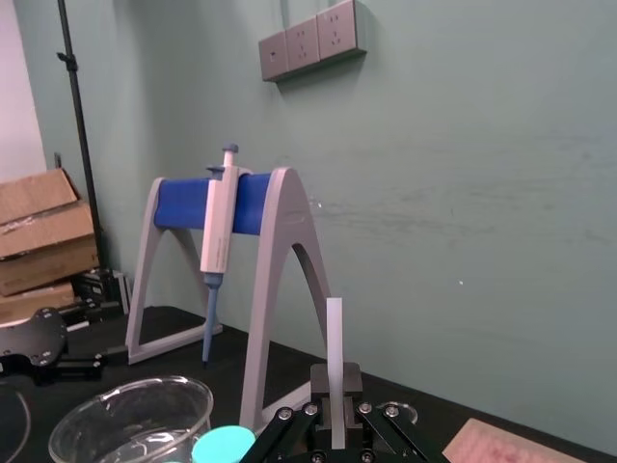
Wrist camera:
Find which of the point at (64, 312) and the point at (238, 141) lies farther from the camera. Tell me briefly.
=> The point at (238, 141), it's more distant.
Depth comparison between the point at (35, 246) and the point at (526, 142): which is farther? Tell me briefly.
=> Probably the point at (35, 246).
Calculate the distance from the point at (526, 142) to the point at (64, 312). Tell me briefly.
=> ~25.5 inches
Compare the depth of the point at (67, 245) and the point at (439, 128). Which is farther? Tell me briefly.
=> Farther: the point at (67, 245)
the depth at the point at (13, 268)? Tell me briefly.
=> About 59.5 inches.
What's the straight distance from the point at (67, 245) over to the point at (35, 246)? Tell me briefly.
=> Looks like 4.5 inches.
